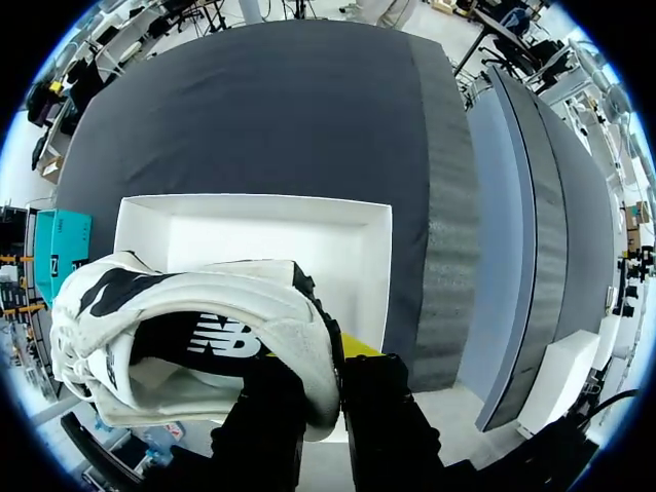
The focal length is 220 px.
**Depth reading at the surface at (x=213, y=109) in centimeters?**
36.5

**How far is the surface at (x=363, y=221) away from the surface at (x=428, y=122) in centimeters?**
28.5

**Does the surface at (x=363, y=221) appear closer to the camera than the surface at (x=322, y=150) in this picture? Reply YES or NO.**
YES

**What is the Euclidean distance between the surface at (x=160, y=186) and the surface at (x=213, y=109) in centimeters?**
20.5

**What's the straight distance from the surface at (x=322, y=150) over to the surface at (x=246, y=186) in centimeters?**
15.0

**From where this photo was taken, how far away is the surface at (x=160, y=186) in centimeters?**
35.3

**What distance separates the surface at (x=428, y=122) from the camera in centimeters?**
37.4

